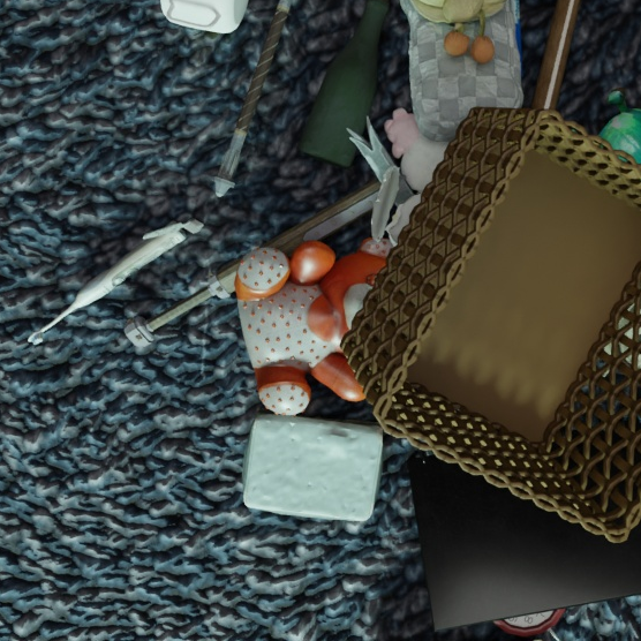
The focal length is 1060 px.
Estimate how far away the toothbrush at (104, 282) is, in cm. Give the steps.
Edges: (27, 341), (198, 221)
True size across the view ≈ 20.6 cm
Size in the image = √((198 − 27)² + (341 − 221)²) = 209 px
Distance from the camera = focal length × true size / size in the image = 1060 × 20.6 / 209 = 104.5 cm
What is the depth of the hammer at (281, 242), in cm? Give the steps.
Edges: (139, 350), (380, 140)
True size across the view ≈ 31.1 cm
Size in the image = √((380 − 139)² + (350 − 140)²) = 320 px
Distance from the camera = focal length × true size / size in the image = 1060 × 31.1 / 320 = 103.0 cm
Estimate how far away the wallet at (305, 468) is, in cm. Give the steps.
Edges: (245, 458), (379, 474)
True size across the view ≈ 13.2 cm
Size in the image = √((379 − 245)² + (474 − 458)²) = 135 px
Distance from the camera = focal length × true size / size in the image = 1060 × 13.2 / 135 = 103.6 cm
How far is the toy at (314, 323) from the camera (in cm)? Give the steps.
Edges: (304, 241), (304, 410)
True size across the view ≈ 16.0 cm
Size in the image = 410 − 241 = 169 px
Distance from the camera = focal length × true size / size in the image = 1060 × 16.0 / 169 = 100.4 cm
